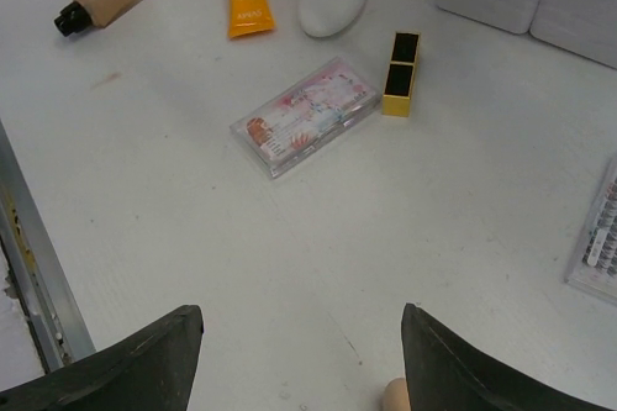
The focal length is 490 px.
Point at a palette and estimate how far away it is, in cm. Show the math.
Position in the image: (302, 115)
Edge pixels: (253, 152), (366, 77)
Size in pixels = √((366 − 253)² + (152 − 77)²) = 136 px
Real size ≈ 11.8 cm
Depth = focal length × real size / size in pixels = 490 × 11.8 / 136 = 42.5 cm
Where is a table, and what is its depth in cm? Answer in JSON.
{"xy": [174, 209], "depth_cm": 39.0}
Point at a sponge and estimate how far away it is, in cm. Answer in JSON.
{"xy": [395, 410], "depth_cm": 28.3}
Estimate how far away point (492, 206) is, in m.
0.365
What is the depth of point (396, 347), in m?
0.328
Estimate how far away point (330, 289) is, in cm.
35.0
